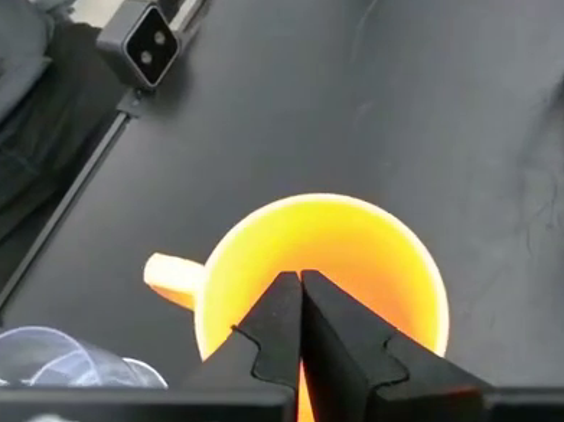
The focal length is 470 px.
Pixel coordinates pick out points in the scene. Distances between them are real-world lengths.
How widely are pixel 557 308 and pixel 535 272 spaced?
2.0 cm

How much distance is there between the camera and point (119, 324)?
27.0 cm

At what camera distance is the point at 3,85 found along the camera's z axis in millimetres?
627

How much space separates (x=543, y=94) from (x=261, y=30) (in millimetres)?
191

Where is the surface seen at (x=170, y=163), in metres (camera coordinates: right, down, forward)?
(-0.076, -0.032, 0.311)

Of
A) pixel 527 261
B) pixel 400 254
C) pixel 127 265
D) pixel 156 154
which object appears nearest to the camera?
pixel 400 254

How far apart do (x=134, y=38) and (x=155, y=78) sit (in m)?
0.03

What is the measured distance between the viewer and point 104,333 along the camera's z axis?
0.27m

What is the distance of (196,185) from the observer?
30.0cm

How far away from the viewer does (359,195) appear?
0.28 m

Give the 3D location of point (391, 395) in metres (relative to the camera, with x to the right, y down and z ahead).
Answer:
(0.013, 0.022, 0.056)

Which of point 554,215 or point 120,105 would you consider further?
point 120,105

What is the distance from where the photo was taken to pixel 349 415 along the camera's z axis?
0.226 feet

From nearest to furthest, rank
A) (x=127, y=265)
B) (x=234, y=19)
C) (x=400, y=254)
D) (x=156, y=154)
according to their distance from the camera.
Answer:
(x=400, y=254) → (x=127, y=265) → (x=156, y=154) → (x=234, y=19)

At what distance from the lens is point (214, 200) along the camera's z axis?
294 mm

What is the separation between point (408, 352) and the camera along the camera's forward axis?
6.7cm

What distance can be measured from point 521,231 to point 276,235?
0.15 m

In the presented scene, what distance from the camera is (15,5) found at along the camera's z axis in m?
0.68

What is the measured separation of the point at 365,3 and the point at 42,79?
1.788 feet

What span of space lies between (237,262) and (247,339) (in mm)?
111

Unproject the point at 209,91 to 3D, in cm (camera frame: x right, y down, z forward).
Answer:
(-5.2, -8.5, 33.1)

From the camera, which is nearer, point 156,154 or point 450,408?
point 450,408

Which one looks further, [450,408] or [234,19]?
[234,19]
